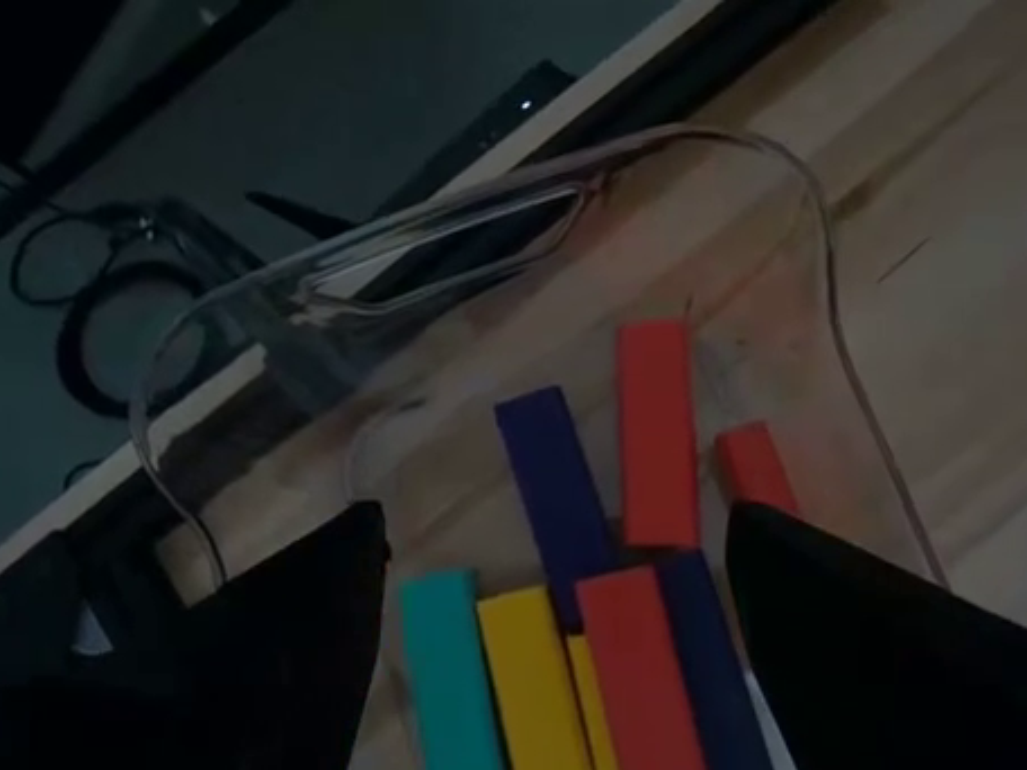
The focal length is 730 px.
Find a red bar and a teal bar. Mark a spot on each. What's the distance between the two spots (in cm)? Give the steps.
Red bar: pixel (656, 379), depth ≈ 24.3 cm
Teal bar: pixel (465, 768), depth ≈ 22.9 cm
Difference in the image plane ≈ 13.9 cm
Depth difference = 24.3 - 22.9 = 1.4 cm
Straight-line distance = √(difference in the image plane² + depth difference²) = √(13.9² + 1.4²) = 14.0 cm
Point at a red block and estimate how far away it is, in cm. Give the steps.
Pixel: (620, 597)
Edges: (605, 705), (683, 686)
Size in the image = √((683 - 605)² + (705 - 686)²) = 80 px
Physical size ≈ 2.4 cm
Distance from the camera = focal length · physical size / size in the image = 730 · 2.4 / 80 = 21.9 cm
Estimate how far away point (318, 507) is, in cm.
27.3
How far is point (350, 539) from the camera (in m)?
0.09
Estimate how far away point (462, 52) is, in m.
1.25
